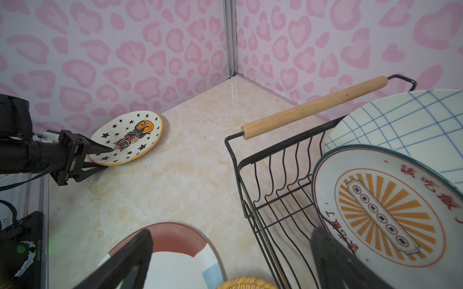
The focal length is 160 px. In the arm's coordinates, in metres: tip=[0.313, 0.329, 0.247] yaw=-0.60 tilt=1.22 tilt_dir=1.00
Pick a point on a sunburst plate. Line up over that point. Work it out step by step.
Sunburst plate: pixel (388, 212)
Going straight down, the gripper lands at: (241, 281)
Gap right in the picture ~ 0.200 m
Gap up in the picture ~ 0.055 m
Picture right, in the arm's axes = (cos(yaw), sin(yaw)) = (cos(-0.60), sin(-0.60)) = (0.825, -0.565)
Picture up, in the arm's axes = (-sin(yaw), cos(yaw)) = (0.565, 0.825)
Move = gap right * picture right + gap up * picture up = 0.200 * (0.825, -0.565) + 0.055 * (0.565, 0.825) = (0.196, -0.068) m
Target = tip + move = (0.313, 0.329) + (0.196, -0.068) = (0.509, 0.261) m
Length of the move = sqrt(0.196**2 + (-0.068)**2) = 0.207 m
Lined up before moving (within 0.02 m)? 0.207 >= 0.02, so no
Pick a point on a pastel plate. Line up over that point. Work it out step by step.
Pastel plate: pixel (175, 258)
Going straight down, the gripper lands at: (241, 281)
Gap right in the picture ~ -0.119 m
Gap up in the picture ~ 0.036 m
Picture right, in the arm's axes = (cos(yaw), sin(yaw)) = (cos(-0.60), sin(-0.60)) = (0.825, -0.565)
Picture up, in the arm's axes = (-sin(yaw), cos(yaw)) = (0.565, 0.825)
Move = gap right * picture right + gap up * picture up = -0.119 * (0.825, -0.565) + 0.036 * (0.565, 0.825) = (-0.078, 0.097) m
Target = tip + move = (0.313, 0.329) + (-0.078, 0.097) = (0.235, 0.426) m
Length of the move = sqrt((-0.078)**2 + 0.097**2) = 0.124 m
Lined up before moving (within 0.02 m)? 0.124 >= 0.02, so no
